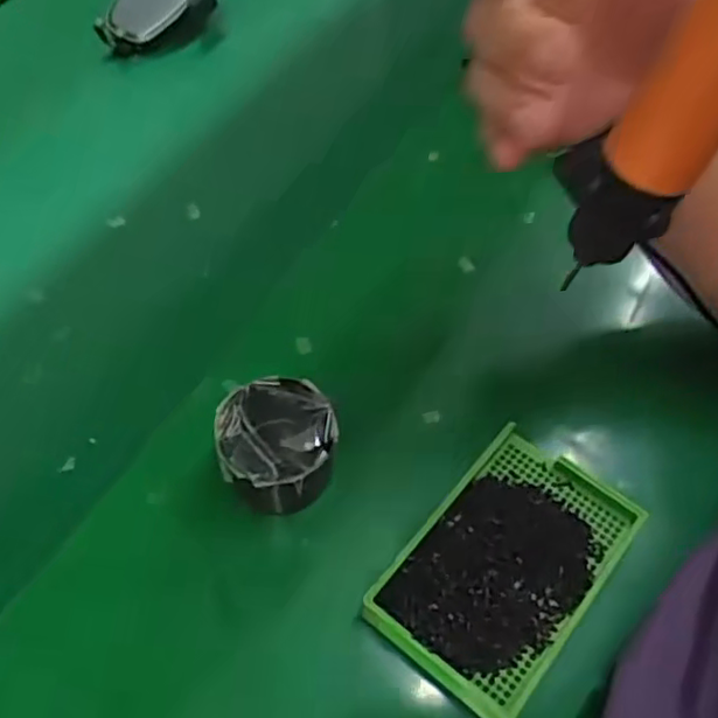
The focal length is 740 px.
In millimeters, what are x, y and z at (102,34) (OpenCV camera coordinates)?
(-221, -279, 642)

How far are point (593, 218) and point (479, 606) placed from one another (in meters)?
0.20

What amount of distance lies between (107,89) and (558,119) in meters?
0.57

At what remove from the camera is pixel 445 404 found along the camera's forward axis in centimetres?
53.8

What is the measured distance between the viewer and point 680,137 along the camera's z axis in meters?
0.24

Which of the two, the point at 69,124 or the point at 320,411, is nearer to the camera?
the point at 320,411

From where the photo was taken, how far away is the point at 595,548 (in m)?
0.40

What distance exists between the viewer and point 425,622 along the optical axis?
0.37 m

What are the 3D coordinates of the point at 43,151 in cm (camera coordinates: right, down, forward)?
(-33.9, -22.3, 79.9)

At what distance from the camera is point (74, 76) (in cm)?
69.1

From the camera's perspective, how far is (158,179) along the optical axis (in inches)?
33.17

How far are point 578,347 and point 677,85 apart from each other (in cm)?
31.6

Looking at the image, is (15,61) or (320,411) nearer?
(320,411)

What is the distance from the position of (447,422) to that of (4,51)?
52.0 cm

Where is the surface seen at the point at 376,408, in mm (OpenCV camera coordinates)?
(13, 36, 537)

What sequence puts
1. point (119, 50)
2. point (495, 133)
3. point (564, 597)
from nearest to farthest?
1. point (495, 133)
2. point (564, 597)
3. point (119, 50)

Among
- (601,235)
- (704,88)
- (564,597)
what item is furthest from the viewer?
(564,597)

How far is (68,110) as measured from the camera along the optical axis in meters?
0.74

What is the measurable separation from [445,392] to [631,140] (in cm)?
30.9

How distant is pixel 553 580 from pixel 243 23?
33.55 inches

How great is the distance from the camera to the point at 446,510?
40.4 centimetres

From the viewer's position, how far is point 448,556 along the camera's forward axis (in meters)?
0.39

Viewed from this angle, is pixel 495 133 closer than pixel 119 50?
Yes
